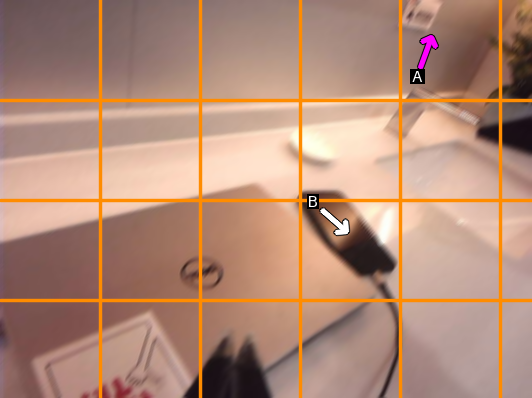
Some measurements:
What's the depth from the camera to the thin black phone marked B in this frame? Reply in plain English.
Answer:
0.522 metres, roughly.
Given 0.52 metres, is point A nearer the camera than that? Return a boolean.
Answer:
false
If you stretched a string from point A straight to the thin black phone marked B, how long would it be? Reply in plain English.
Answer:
They're about 0.672 metres apart.
